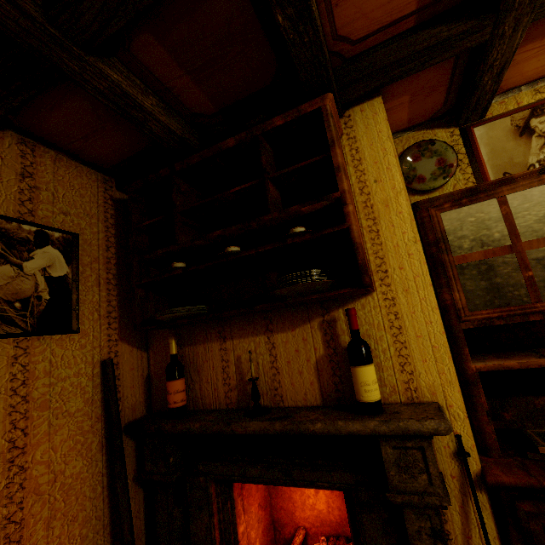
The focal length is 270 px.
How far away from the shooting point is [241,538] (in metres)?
1.59

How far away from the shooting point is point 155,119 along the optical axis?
1416mm

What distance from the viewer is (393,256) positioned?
138 centimetres

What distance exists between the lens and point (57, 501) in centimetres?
130

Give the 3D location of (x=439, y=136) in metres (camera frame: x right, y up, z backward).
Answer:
(1.16, 0.94, -1.89)

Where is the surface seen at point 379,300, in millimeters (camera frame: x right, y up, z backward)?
(542, -140, -1383)

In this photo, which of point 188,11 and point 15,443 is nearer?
point 188,11

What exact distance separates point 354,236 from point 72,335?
1.59 m

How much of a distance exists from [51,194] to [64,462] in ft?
4.71

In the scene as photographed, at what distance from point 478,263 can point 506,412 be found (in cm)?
87

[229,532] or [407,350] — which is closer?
[407,350]

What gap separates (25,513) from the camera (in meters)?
1.19

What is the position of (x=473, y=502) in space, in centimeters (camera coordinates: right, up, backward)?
(84, -96, -114)

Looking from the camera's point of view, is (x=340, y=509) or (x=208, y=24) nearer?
(x=208, y=24)

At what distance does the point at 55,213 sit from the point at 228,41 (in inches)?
51.6

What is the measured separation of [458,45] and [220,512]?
2.71 m

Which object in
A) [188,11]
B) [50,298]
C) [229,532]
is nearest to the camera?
[188,11]

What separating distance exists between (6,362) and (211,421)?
0.99m

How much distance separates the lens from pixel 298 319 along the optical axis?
5.05ft

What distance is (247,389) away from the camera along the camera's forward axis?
160 centimetres

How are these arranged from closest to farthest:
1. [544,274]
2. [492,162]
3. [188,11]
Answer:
[188,11]
[544,274]
[492,162]

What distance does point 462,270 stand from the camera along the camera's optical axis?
4.42 feet

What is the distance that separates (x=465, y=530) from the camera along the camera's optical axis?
1.13m
